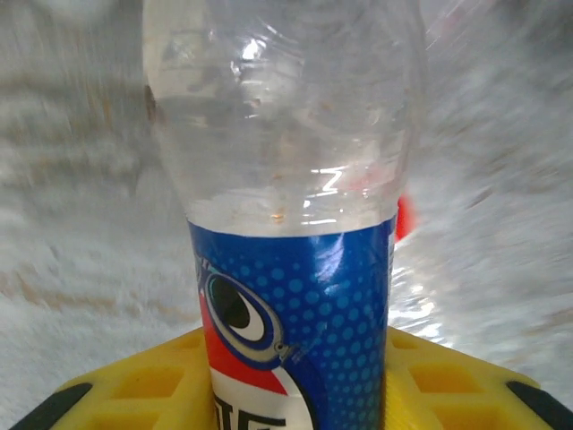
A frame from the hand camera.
how much behind the blue-labelled bottle seen at (295, 305) is the surface at (479, 144)
I need it in meters.
Answer: 0.211 meters
Given 0.49 meters, is the surface at (90, 46) nearer the camera than that?
Answer: yes
Find the depth of the surface at (448, 330). I need it in meters.
Answer: 0.262 meters
Please report the distance between the lens and the surface at (450, 129). I need it in meters.
Answer: 0.264 meters
Guess how far the surface at (446, 213) is from the lens. I need it in meters.
Answer: 0.262 meters
Need depth of the surface at (406, 153) from the camera. I need it in meters.
Answer: 0.254 meters
Find the distance between the blue-labelled bottle seen at (295, 305) and the surface at (446, 213). I need it in meters.
Answer: 0.235 meters
How far away from the viewer does the surface at (190, 309) sit in meters?
Answer: 0.221 meters
